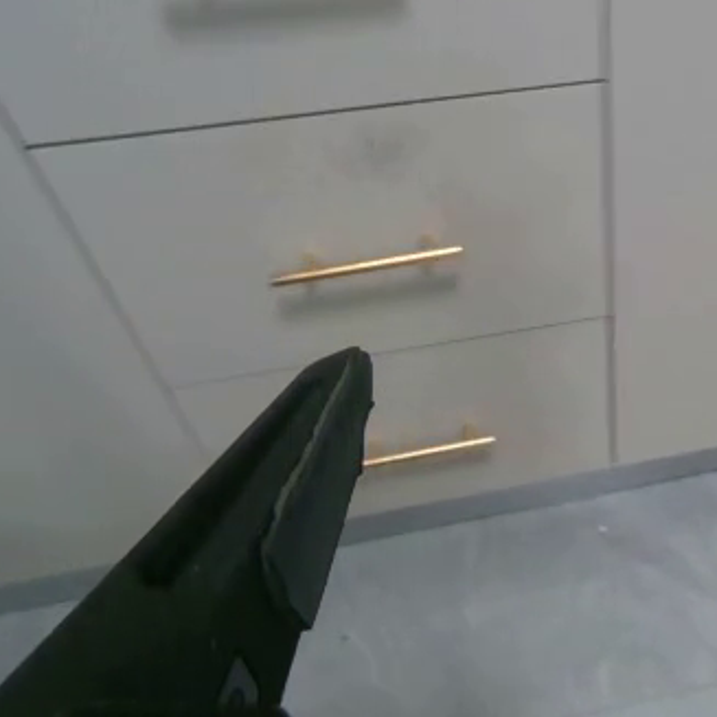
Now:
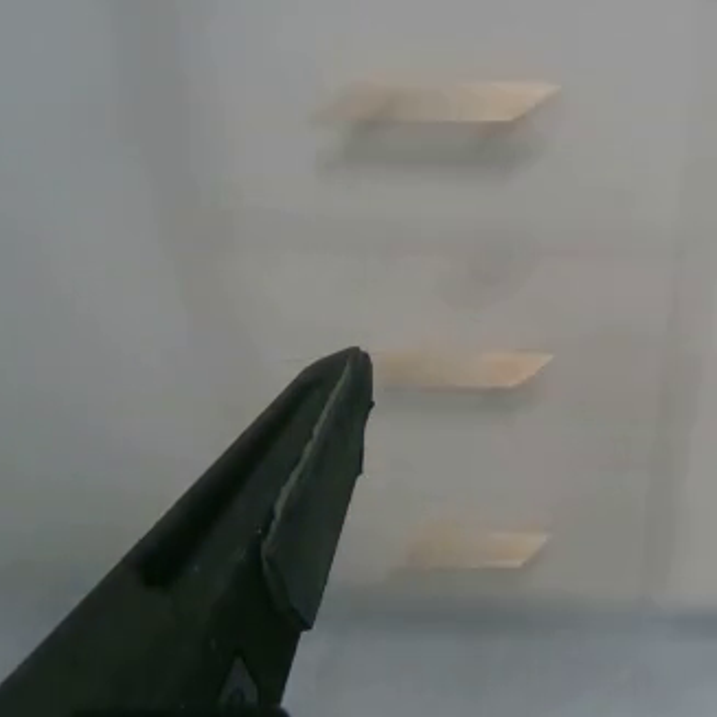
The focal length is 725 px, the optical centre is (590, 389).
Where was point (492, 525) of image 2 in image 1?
[441, 429]
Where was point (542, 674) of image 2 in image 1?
[522, 562]
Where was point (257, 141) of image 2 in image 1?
[74, 42]
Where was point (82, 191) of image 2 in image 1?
out of view
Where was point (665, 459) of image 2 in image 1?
[604, 322]
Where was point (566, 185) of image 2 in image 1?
[451, 39]
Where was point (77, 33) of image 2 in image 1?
out of view
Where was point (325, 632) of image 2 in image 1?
hidden
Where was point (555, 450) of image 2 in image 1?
[492, 337]
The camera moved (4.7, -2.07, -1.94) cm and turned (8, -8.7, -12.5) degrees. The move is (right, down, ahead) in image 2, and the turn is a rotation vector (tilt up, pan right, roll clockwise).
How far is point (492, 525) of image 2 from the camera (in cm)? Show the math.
In image 1: (441, 429)
Lens distortion: small
Without the rotation = (441, 429) rotated by (-8, 8.7, 12.5) degrees = (535, 508)
Disparity in x = 535 - 492 = 43 px
Pixels from centre = 535 - 590 = -55 px
Depth = (focal length * move right - pixels from centre * move ahead) / disparity = (725 * 4.7 - (-55) * (-1.94)) / 43 = (3407.5 - 106.7) / 43 = 3300.8 / 43 = 76.8 cm
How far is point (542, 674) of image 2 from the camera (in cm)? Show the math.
In image 1: (522, 562)
Lens distortion: small
Without the rotation = (522, 562) rotated by (-8, 8.7, 12.5) degrees = (583, 663)
Disparity in x = 583 - 542 = 41 px
Pixels from centre = 583 - 590 = -7 px
Depth = (focal length * move right - pixels from centre * move ahead) / disparity = (725 * 4.7 - (-7) * (-1.94)) / 41 = (3407.5 - 13.58) / 41 = 3393.92 / 41 = 82.8 cm
